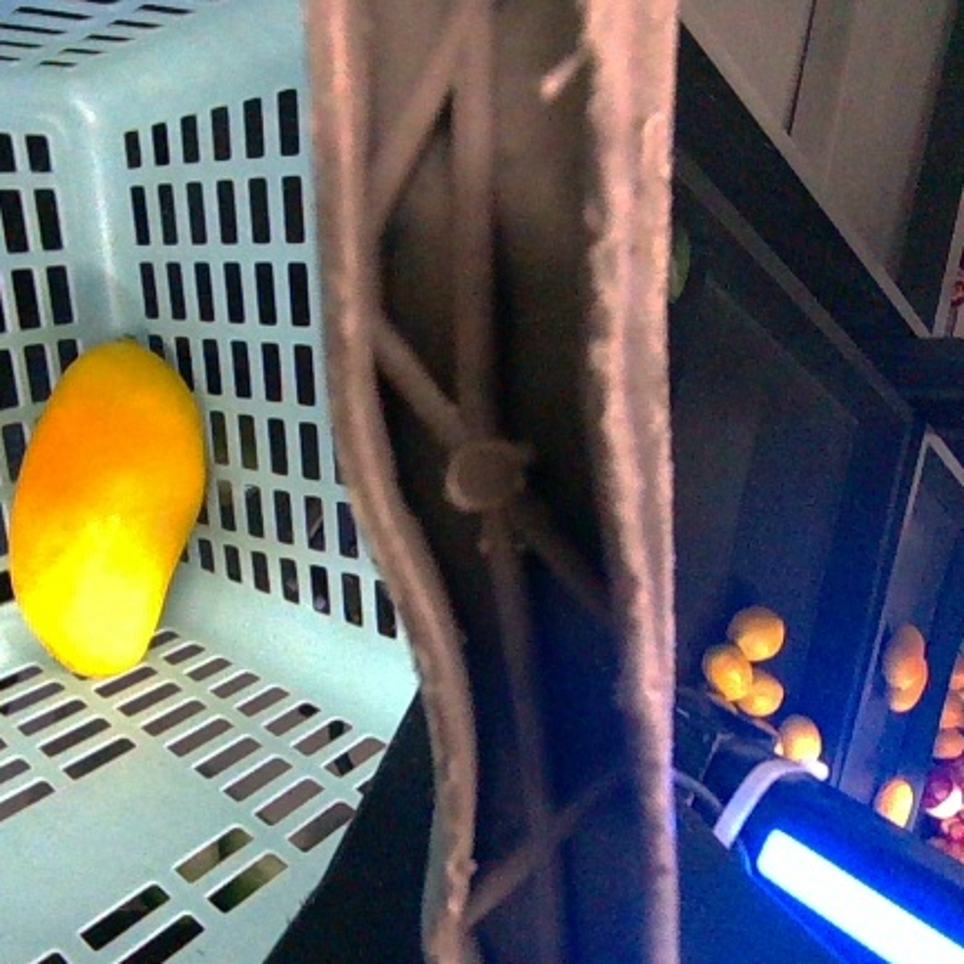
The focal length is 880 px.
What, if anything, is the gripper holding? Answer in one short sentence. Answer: The gripper does not appear to be holding anything.
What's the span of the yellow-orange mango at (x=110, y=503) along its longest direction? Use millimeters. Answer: 108 millimeters.
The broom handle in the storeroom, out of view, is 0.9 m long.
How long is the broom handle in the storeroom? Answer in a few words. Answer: 0.9 m
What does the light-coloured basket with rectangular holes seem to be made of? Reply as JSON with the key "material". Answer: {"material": "plastic"}
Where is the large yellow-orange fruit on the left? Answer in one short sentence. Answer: It is inside the light blue-green basket.
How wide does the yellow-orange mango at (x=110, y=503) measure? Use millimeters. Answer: 59 millimeters.
